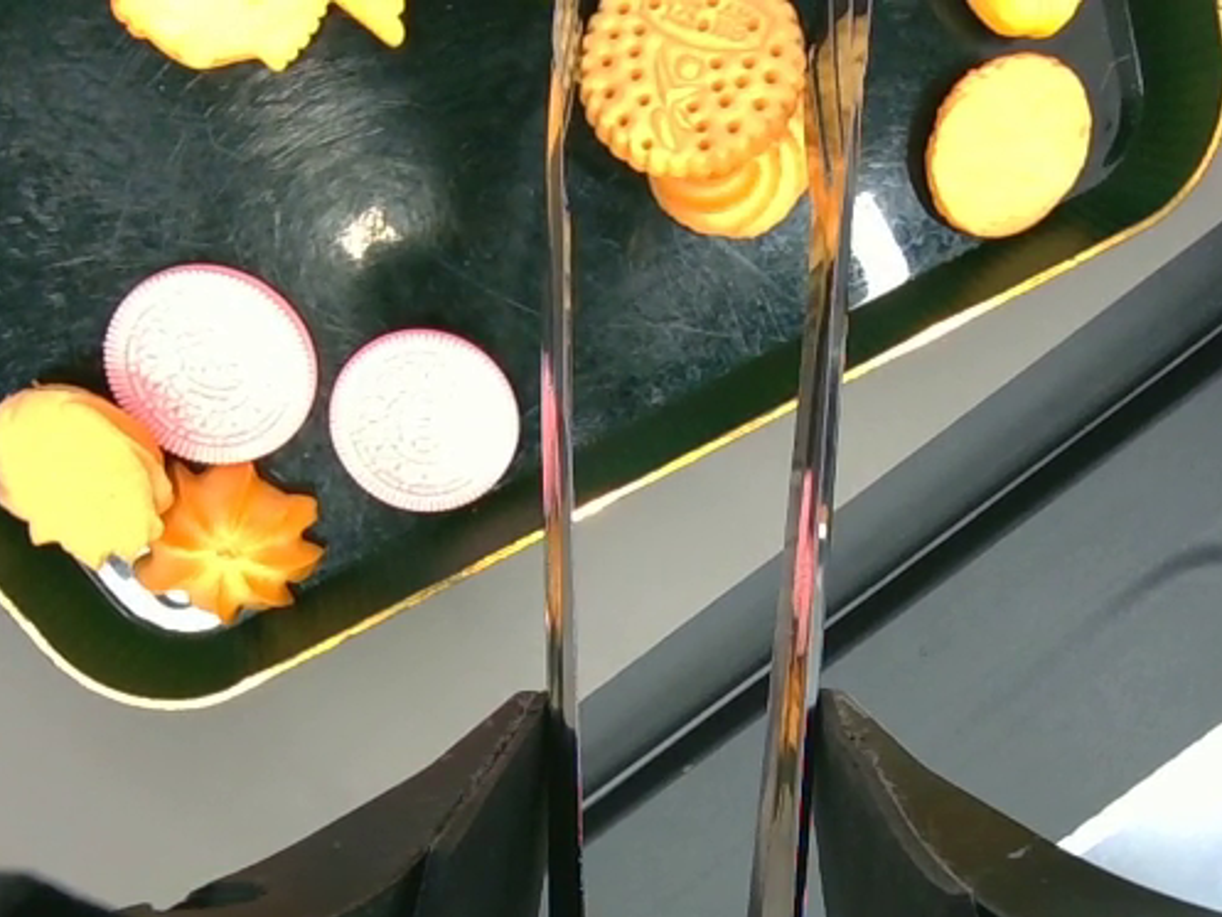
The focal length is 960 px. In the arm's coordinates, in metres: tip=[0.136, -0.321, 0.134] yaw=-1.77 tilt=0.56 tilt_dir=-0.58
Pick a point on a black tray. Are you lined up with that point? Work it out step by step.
Black tray: pixel (57, 165)
Spot straight below the gripper: (582, 511)
Offset right in the image ≈ -0.110 m
Offset up in the image ≈ 0.086 m
Image right, in the arm's axes = (cos(yaw), sin(yaw)) = (cos(-1.77), sin(-1.77)) = (-0.198, -0.980)
Image up, in the arm's axes = (-sin(yaw), cos(yaw)) = (0.980, -0.198)
Move = offset right × image right + offset up × image up = -0.110 × (-0.198, -0.980) + 0.086 × (0.980, -0.198) = (0.106, 0.091) m
Goal = tip + move = (0.136, -0.321) + (0.106, 0.091) = (0.242, -0.230) m
Distance to move = √(0.106² + 0.091²) = 0.140 m
Lined up (within 0.02 m)? 0.140 ≥ 0.02, so no
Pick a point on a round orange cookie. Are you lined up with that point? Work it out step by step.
Round orange cookie: pixel (1014, 129)
Spot straight below the gripper: (582, 511)
Offset right in the image ≈ 0.107 m
Offset up in the image ≈ 0.094 m
Image right, in the arm's axes = (cos(yaw), sin(yaw)) = (cos(-1.77), sin(-1.77)) = (-0.198, -0.980)
Image up, in the arm's axes = (-sin(yaw), cos(yaw)) = (0.980, -0.198)
Move = offset right × image right + offset up × image up = 0.107 × (-0.198, -0.980) + 0.094 × (0.980, -0.198) = (0.071, -0.123) m
Goal = tip + move = (0.136, -0.321) + (0.071, -0.123) = (0.207, -0.444) m
Distance to move = √(0.071² + (-0.123)²) = 0.142 m
Lined up (within 0.02 m)? 0.142 ≥ 0.02, so no
